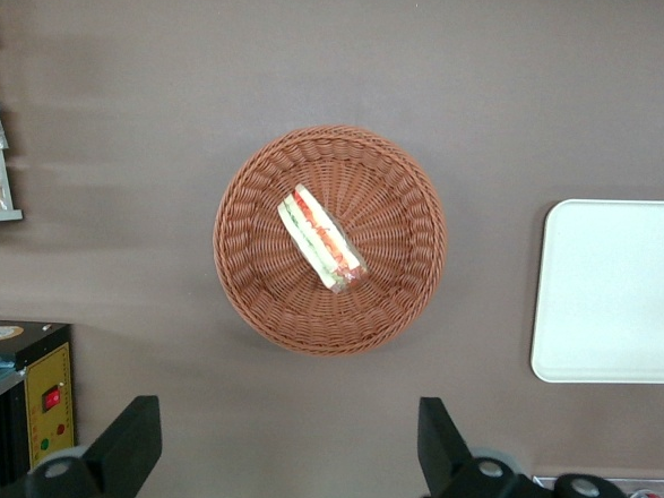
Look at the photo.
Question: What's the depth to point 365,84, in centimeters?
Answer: 58.1 centimeters

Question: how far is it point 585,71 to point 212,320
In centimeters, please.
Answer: 60.7 centimeters

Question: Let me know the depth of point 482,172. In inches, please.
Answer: 23.7 inches

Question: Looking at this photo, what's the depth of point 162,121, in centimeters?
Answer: 58.1 centimeters

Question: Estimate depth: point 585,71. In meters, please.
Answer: 0.586 meters

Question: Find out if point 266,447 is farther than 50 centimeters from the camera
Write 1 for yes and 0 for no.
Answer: 1

